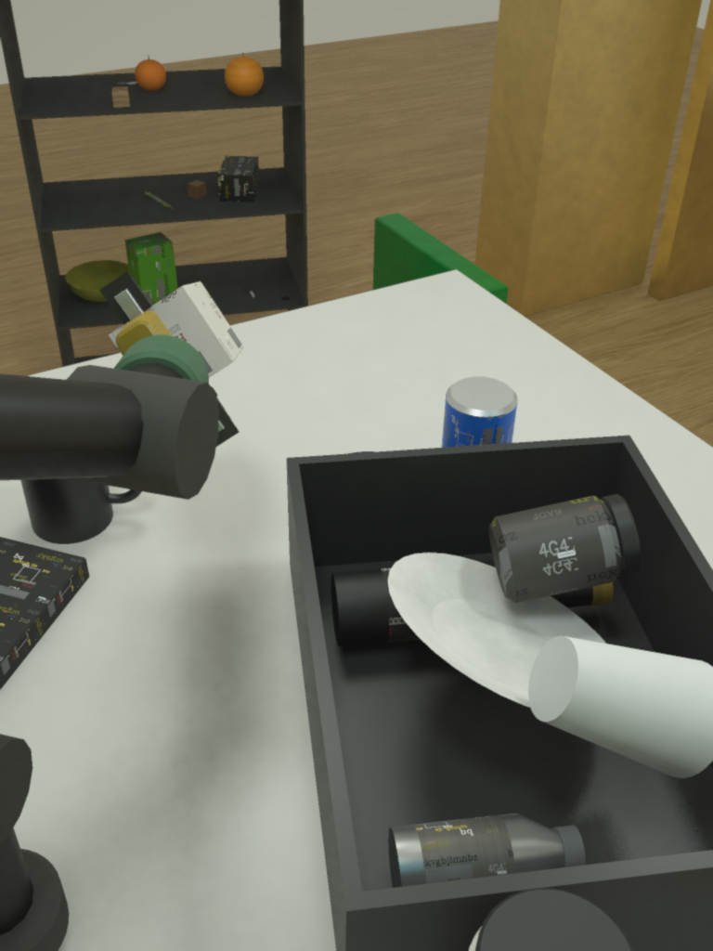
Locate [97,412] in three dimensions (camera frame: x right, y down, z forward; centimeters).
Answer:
(-11.7, -2.8, 44.8)

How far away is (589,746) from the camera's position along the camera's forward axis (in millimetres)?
743

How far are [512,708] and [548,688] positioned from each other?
16.9 centimetres

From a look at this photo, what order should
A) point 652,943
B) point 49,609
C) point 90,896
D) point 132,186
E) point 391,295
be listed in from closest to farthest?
point 652,943
point 90,896
point 49,609
point 391,295
point 132,186

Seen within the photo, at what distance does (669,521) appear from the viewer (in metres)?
0.772

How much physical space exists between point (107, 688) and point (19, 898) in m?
0.214

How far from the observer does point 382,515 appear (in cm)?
86.9

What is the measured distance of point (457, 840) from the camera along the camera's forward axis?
2.032ft

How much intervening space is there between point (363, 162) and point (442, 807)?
3.454 m

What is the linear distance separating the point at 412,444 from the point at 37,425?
2.193 feet

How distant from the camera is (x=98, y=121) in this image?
4179 mm

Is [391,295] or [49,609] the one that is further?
[391,295]

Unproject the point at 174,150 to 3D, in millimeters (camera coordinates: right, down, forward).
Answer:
(-720, -1281, 3908)

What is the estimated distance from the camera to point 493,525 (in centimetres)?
76.1

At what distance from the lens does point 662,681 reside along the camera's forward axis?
1.974ft

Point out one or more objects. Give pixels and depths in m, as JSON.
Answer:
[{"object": "plate", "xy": [479, 619], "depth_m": 0.743}, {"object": "cup", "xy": [628, 702], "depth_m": 0.590}]

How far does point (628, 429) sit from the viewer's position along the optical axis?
42.63 inches
